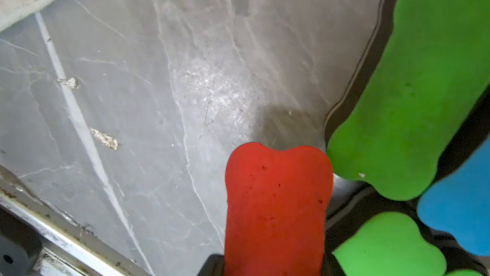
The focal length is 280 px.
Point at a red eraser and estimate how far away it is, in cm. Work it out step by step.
Pixel: (275, 204)
Endpoints: (224, 248), (323, 252)
Size in the image = √((323 − 224)² + (252 − 248)²) = 99 px
Real size ≈ 3.2 cm
Distance from the camera = focal length × real size / size in the image = 280 × 3.2 / 99 = 9.1 cm
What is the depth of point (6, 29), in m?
0.12
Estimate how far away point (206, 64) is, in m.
0.12
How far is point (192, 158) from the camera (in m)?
0.13
